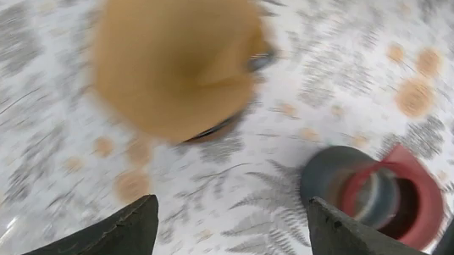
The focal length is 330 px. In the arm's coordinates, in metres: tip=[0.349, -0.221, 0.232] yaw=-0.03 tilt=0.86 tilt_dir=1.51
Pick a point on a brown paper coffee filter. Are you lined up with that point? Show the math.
Brown paper coffee filter: pixel (179, 32)
Going straight down, the gripper lands at: (223, 179)
Gap right in the picture ~ -0.032 m
Gap up in the picture ~ 0.104 m
Picture right, in the arm's axes = (cos(yaw), sin(yaw)) = (cos(-0.03), sin(-0.03)) = (1.000, -0.030)
Picture up, in the arm's axes = (-sin(yaw), cos(yaw)) = (0.030, 1.000)
Move = gap right * picture right + gap up * picture up = -0.032 * (1.000, -0.030) + 0.104 * (0.030, 1.000) = (-0.029, 0.105) m
Goal = tip + move = (0.349, -0.221) + (-0.029, 0.105) = (0.320, -0.116) m
Distance to move = sqrt((-0.029)**2 + 0.105**2) = 0.109 m
Lined up (within 0.02 m)? 0.109 >= 0.02, so no
